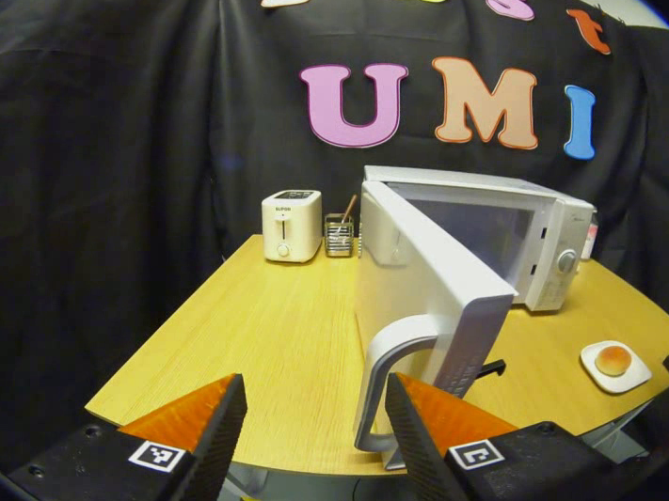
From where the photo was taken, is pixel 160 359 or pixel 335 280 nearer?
pixel 160 359

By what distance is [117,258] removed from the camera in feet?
1.74

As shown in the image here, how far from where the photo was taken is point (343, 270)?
2.225 ft

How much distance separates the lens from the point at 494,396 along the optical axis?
306 mm

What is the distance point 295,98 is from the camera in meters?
0.78

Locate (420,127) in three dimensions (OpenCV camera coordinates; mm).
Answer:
(246, -391, 758)

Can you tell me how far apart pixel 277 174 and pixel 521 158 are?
0.75 metres

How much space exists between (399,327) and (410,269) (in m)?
0.06

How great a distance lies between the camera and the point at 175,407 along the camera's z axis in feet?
0.32

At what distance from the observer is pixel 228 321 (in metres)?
0.46

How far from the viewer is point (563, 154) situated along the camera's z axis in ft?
2.31

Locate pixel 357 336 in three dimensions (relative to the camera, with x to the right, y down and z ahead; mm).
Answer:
(36, 150, 448)

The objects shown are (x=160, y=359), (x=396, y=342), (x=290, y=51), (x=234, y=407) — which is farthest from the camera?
(x=290, y=51)

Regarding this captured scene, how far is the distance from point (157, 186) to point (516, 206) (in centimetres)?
77.9

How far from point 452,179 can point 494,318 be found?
388mm

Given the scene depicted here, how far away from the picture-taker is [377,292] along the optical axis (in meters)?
0.34

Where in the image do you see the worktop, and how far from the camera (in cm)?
(278, 347), 40.9 cm
